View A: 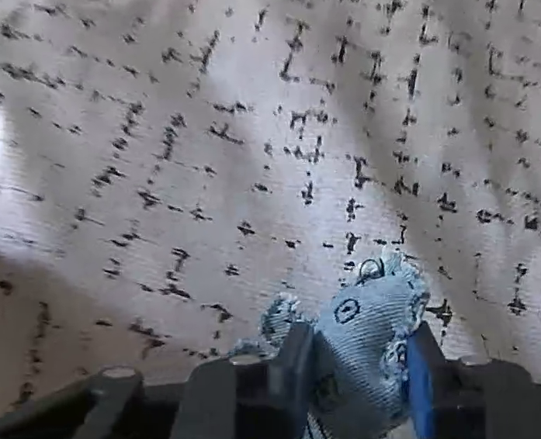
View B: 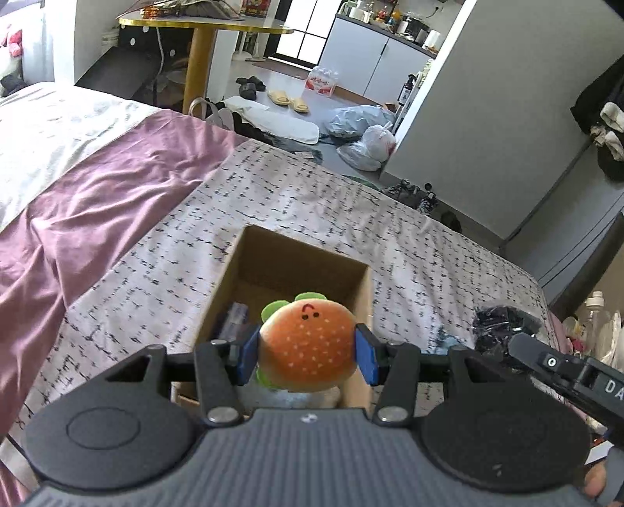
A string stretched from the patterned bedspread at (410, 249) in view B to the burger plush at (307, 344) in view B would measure 454 mm.
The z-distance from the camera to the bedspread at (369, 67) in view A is 281 mm.
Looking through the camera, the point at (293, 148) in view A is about 249 mm away.
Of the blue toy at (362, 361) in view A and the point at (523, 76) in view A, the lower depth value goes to the blue toy at (362, 361) in view A.
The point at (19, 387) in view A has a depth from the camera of 187 mm.
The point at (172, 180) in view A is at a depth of 237 mm.
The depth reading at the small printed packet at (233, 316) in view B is 275 mm.
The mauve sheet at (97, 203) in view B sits 378 mm from the camera.
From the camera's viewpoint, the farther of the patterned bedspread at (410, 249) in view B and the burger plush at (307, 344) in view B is the patterned bedspread.
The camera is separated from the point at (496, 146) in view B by 1174 mm.
